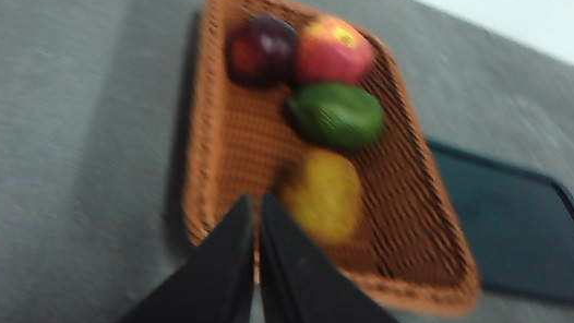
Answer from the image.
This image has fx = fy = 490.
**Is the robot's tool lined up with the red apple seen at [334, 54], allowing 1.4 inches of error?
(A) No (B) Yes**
A

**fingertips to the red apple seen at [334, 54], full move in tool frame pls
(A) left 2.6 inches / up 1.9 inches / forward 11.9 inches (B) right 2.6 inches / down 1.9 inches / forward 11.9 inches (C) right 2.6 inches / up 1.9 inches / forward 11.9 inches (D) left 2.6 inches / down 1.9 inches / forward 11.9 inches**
B

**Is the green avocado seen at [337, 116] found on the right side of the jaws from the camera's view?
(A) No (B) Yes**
B

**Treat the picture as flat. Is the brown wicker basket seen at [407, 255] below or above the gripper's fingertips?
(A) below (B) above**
A

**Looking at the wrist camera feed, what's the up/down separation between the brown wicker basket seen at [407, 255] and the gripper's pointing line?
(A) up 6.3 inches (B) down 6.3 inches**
B

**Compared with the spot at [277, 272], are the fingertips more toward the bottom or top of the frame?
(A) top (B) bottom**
A

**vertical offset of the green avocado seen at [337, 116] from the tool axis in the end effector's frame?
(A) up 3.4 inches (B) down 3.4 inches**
B

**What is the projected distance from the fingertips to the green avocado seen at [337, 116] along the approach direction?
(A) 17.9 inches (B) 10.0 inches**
B

